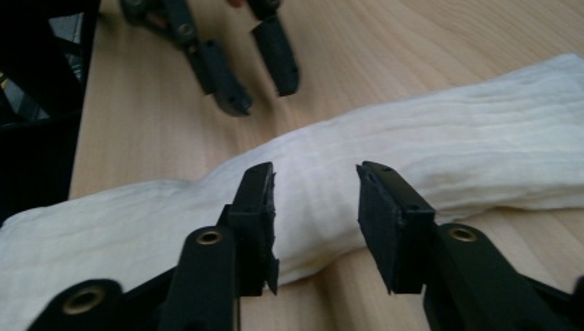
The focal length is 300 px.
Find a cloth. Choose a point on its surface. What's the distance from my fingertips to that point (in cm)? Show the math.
Where the fingertips would meet: at (315, 182), depth ≈ 11.2 cm
Cloth: at (480, 141), depth ≈ 14.4 cm
Forward = object depth - fingertip depth = 14.4 - 11.2 = 3.2 cm
Right of the fingertips ≈ 8.2 cm
Down from the fingertips ≈ -1.8 cm
Total distance = √(forward² + right² + down²) = √(3.2² + 8.2² + (-1.8)²) = 9.0 cm
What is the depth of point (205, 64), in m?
0.145
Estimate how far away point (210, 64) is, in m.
0.145
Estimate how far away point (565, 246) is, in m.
0.124
